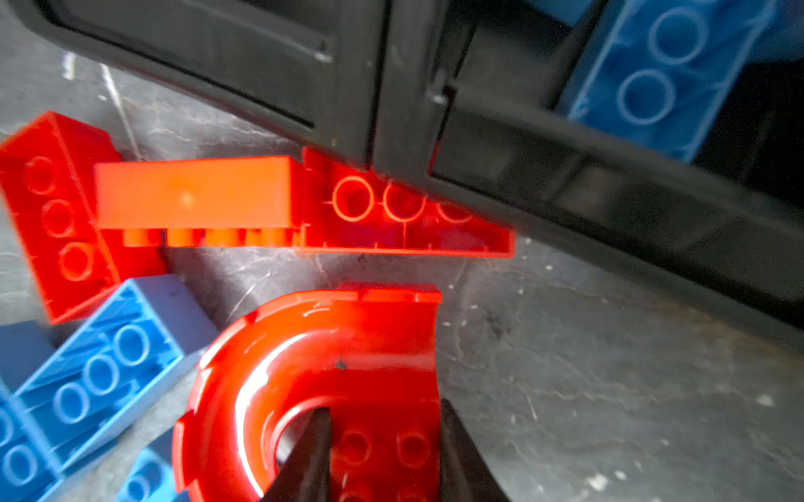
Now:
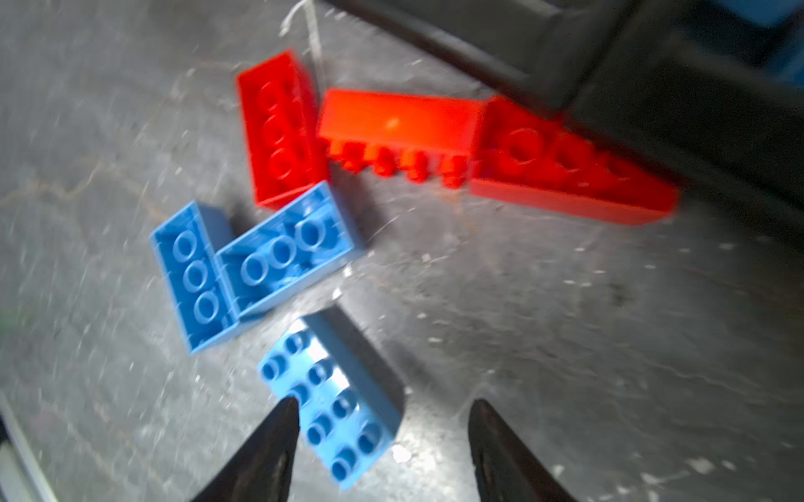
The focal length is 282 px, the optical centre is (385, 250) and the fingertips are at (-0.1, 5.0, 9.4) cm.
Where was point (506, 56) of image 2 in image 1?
[285, 106]
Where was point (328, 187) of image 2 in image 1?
[136, 286]
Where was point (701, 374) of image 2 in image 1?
[583, 392]
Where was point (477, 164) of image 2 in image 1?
[307, 227]
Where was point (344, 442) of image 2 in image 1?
out of view
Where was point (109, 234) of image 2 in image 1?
out of view
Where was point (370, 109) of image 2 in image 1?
[154, 187]
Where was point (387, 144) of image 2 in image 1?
[190, 226]
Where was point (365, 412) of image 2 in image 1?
out of view
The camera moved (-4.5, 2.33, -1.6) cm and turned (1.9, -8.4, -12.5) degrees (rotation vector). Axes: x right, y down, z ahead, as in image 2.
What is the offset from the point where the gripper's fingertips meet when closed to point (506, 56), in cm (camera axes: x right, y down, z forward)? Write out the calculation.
In image 1: (285, 106)
Lens distortion: small
With the camera's turn undone = (285, 106) rotated by (-1.9, 8.4, 12.5) degrees = (361, 109)
Disparity in x = 361 − 506 = -145 px
Pixels from centre = 361 − 385 = -24 px
Depth = (focal length × move right − pixels from centre × move ahead) / disparity = (282 × (-4.5) − (-24) × (-1.6)) / (-145) = (-1269 − 38.4) / (-145) = -1307.4 / (-145) = 9.0 cm
Right of the camera ≈ 3.9 cm
Down from the camera ≈ -5.9 cm
From the fingertips = (right, down, depth) − fingertips = (3.9, -5.9, 9.0) − (-0.1, 5.0, 9.4) = (4.0, -10.9, -0.4) cm
Between the fingers? no
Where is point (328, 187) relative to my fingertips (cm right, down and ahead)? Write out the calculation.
In image 1: (136, 286)
Lens distortion: small
With the camera's turn undone = (136, 286) rotated by (-1.9, 8.4, 12.5) degrees = (199, 246)
Disparity in x = 199 − 328 = -129 px
Pixels from centre = 199 − 385 = -186 px
Depth = (focal length × move right − pixels from centre × move ahead) / disparity = (282 × (-4.5) − (-186) × (-1.6)) / (-129) = (-1269 − 297.6) / (-129) = -1566.6 / (-129) = 12.1 cm
Right of the camera = (x − centre x) × depth / focal length = (328 − 385) × 12.1 / 282 = -2.4 cm
Down from the camera = (y − centre y) × depth / focal length = (187 − 250) × 12.1 / 282 = -2.7 cm
From the fingertips = (right, down, depth) − fingertips = (-2.4, -2.7, 12.1) − (-0.1, 5.0, 9.4) = (-2.3, -7.7, 2.7) cm
Between the fingers? no
